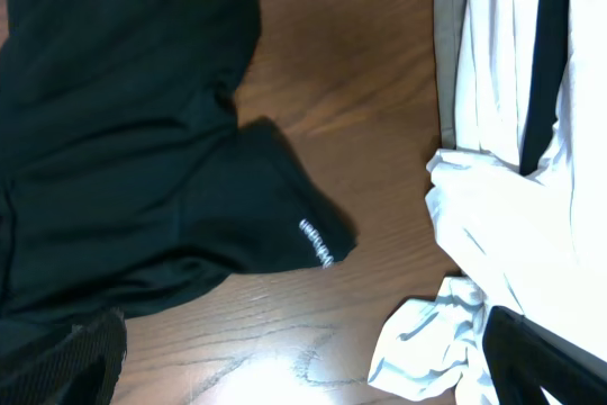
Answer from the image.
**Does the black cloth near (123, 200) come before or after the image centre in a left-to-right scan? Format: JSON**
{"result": "before"}

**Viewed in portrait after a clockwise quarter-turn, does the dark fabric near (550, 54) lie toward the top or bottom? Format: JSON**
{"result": "bottom"}

